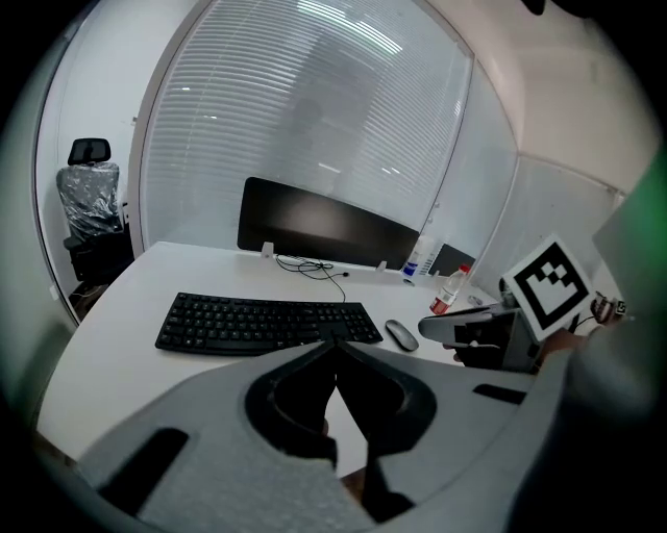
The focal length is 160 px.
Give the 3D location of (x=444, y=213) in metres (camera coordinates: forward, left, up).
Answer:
(0.812, -0.671, 0.318)

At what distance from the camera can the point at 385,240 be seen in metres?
0.695

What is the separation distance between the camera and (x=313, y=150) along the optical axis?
45.4 cm

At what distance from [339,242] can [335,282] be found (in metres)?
0.169

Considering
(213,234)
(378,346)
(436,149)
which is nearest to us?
(378,346)

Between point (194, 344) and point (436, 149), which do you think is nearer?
point (194, 344)

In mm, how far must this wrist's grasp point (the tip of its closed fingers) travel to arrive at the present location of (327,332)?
219

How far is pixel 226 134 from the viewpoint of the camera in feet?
1.103

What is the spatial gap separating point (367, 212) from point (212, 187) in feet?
1.811

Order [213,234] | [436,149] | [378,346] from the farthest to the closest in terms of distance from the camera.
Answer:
1. [436,149]
2. [213,234]
3. [378,346]

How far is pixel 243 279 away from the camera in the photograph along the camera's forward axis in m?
0.390

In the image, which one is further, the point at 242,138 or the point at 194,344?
the point at 242,138

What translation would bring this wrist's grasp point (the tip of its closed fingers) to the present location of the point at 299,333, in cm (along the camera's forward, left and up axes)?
(17.3, 7.3, -7.5)

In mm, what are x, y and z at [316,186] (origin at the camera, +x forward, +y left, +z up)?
(518, 61, 281)

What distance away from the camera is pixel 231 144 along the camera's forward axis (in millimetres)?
357

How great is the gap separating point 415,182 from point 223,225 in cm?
82.3

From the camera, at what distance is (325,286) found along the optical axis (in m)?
0.498

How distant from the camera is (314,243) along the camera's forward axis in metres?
0.575

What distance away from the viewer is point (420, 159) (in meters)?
0.597

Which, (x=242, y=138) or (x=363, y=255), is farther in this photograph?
(x=363, y=255)

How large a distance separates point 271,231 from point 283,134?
320 mm

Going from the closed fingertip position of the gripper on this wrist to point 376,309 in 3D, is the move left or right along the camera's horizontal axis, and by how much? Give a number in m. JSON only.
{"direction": "right", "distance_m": 0.128}

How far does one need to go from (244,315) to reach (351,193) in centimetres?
54.2

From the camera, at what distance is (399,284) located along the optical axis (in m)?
0.716

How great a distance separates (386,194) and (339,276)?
40.9 cm

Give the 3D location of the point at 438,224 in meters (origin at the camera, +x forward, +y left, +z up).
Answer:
(0.832, -0.631, 0.254)

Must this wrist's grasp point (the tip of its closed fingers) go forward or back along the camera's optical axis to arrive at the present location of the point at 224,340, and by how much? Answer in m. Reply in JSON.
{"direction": "forward", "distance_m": 0.104}
